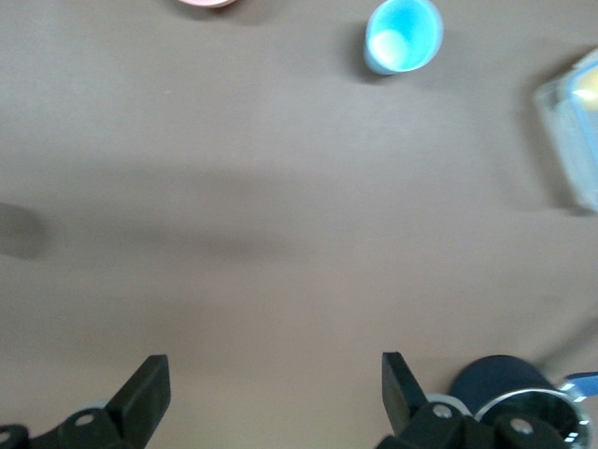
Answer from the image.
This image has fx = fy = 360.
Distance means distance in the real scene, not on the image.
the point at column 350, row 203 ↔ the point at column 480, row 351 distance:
12 in.
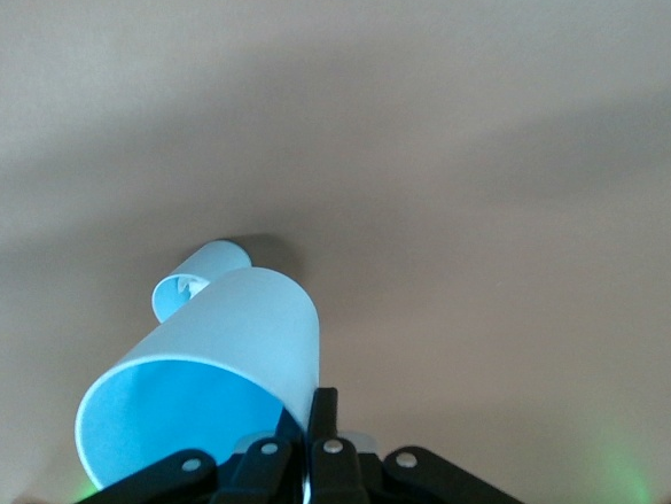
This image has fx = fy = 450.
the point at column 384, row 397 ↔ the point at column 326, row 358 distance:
3 in.
